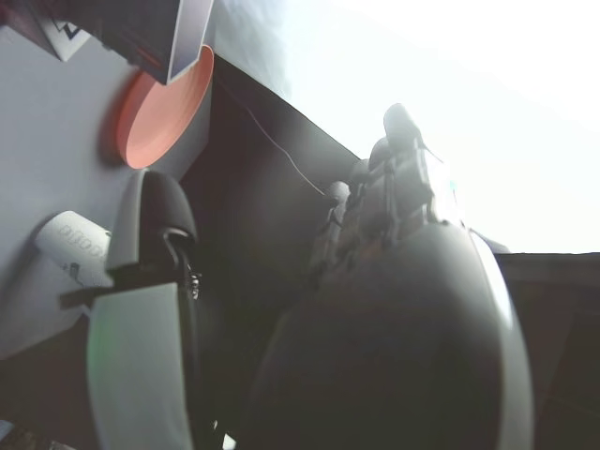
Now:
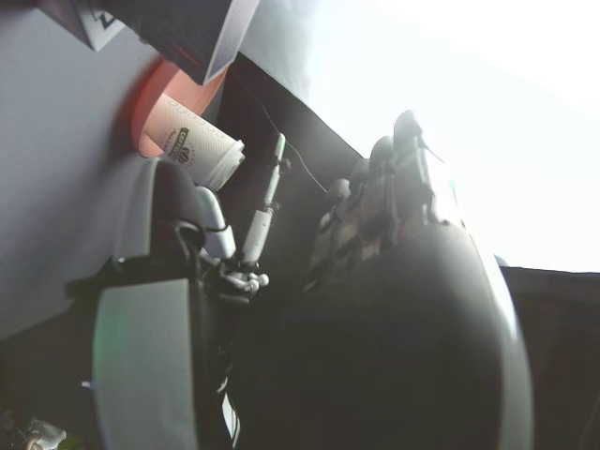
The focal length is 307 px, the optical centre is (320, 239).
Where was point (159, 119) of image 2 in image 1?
[143, 129]
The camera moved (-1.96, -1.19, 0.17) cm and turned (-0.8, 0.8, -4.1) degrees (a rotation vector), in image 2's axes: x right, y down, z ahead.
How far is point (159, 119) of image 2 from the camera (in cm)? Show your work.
Match in image 1: (143, 129)
Lens distortion: small
Without the rotation = (143, 129) rotated by (0.8, -0.8, 4.1) degrees = (145, 111)
Disparity in x = 145 - 159 = -14 px
Pixels from centre = 145 - 320 = -175 px
Depth = (focal length * move right - pixels from centre * move ahead) / disparity = (307 * (-1.96) - (-175) * 0.17) / (-14) = (-601.72 - (-29.75)) / (-14) = -571.97 / (-14) = 40.9 cm
